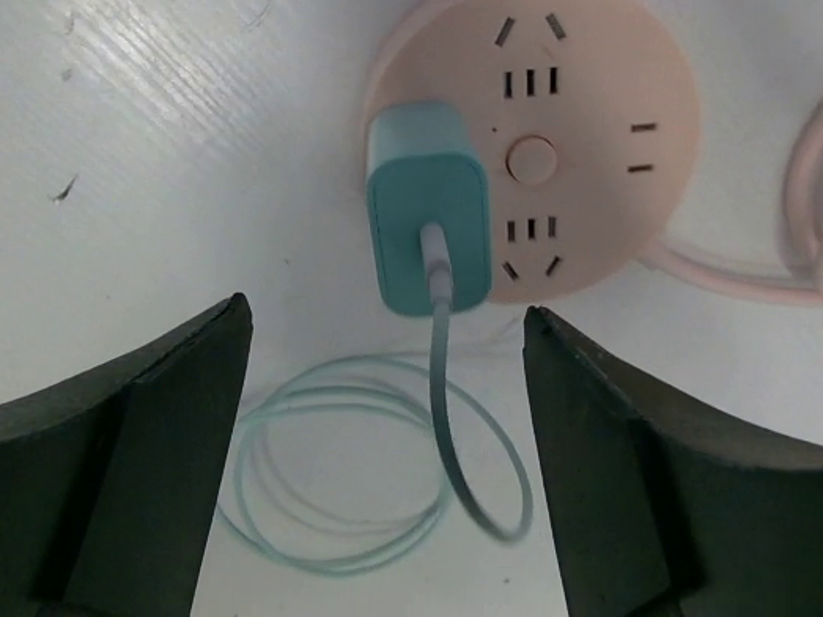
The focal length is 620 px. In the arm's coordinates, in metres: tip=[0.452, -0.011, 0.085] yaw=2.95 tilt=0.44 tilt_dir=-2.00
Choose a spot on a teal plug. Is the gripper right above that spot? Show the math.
Teal plug: pixel (425, 180)
Where the gripper would land: (387, 315)
Error right in the image ~ 0.009 m
Error up in the image ~ 0.034 m
Image right, in the arm's axes = (cos(yaw), sin(yaw)) = (cos(2.95), sin(2.95)) = (-0.982, 0.190)
Image up, in the arm's axes = (-sin(yaw), cos(yaw)) = (-0.190, -0.982)
Move = error right * image right + error up * image up = 0.009 * (-0.982, 0.190) + 0.034 * (-0.190, -0.982) = (-0.015, -0.032) m
New position = tip + move = (0.452, -0.011) + (-0.015, -0.032) = (0.437, -0.043) m
Length of the move = sqrt((-0.015)**2 + (-0.032)**2) = 0.035 m
Lined up (within 0.02 m)? 0.035 >= 0.02, so no
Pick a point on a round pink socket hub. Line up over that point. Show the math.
Round pink socket hub: pixel (573, 88)
Where the gripper would land: (387, 315)
Error right in the image ~ 0.054 m
Error up in the image ~ 0.045 m
Image right, in the arm's axes = (cos(yaw), sin(yaw)) = (cos(2.95), sin(2.95)) = (-0.982, 0.190)
Image up, in the arm's axes = (-sin(yaw), cos(yaw)) = (-0.190, -0.982)
Move = error right * image right + error up * image up = 0.054 * (-0.982, 0.190) + 0.045 * (-0.190, -0.982) = (-0.062, -0.034) m
New position = tip + move = (0.452, -0.011) + (-0.062, -0.034) = (0.390, -0.045) m
Length of the move = sqrt((-0.062)**2 + (-0.034)**2) = 0.071 m
Lined up to begin with (within 0.02 m)? 0.071 >= 0.02, so no
